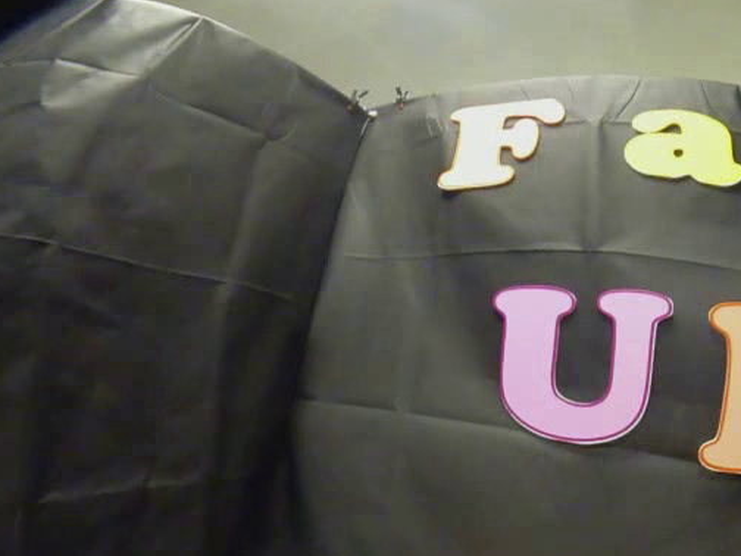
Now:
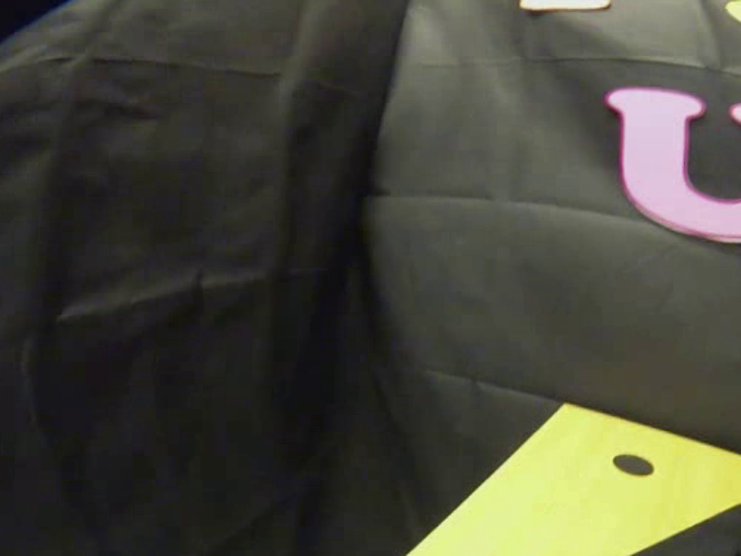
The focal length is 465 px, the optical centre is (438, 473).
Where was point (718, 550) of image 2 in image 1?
out of view
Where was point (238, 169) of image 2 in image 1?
[184, 383]
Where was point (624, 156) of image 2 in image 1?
[503, 364]
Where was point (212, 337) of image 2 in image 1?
[156, 526]
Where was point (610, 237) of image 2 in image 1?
[488, 446]
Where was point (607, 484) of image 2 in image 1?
out of view
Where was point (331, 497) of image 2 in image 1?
out of view
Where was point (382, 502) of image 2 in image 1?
out of view
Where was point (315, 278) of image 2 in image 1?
[244, 478]
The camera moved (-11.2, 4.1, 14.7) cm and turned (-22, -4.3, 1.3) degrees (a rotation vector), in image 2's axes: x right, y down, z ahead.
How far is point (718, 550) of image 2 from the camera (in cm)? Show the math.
Match in image 1: out of view, so can't triangulate
Depth by eye ~ 35.9 cm
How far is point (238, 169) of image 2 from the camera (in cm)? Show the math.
Match in image 1: (184, 383)
Lens distortion: too large to triangulate
Depth by eye ~ 42.8 cm
